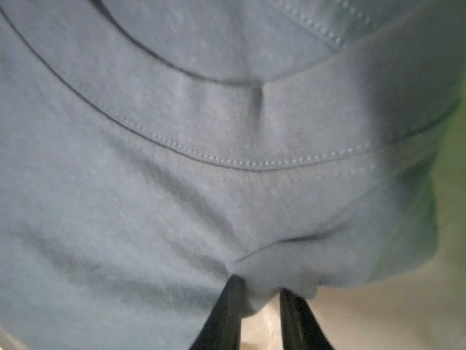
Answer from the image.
how far left-right is the grey-blue t-shirt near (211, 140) relative to the hand
Round it. Spell it out.
left by two centimetres
Give the up/down error between the gripper's forward axis and the grey-blue t-shirt, measured in the wrist camera view. Round it. Spell it out.
up by seven centimetres
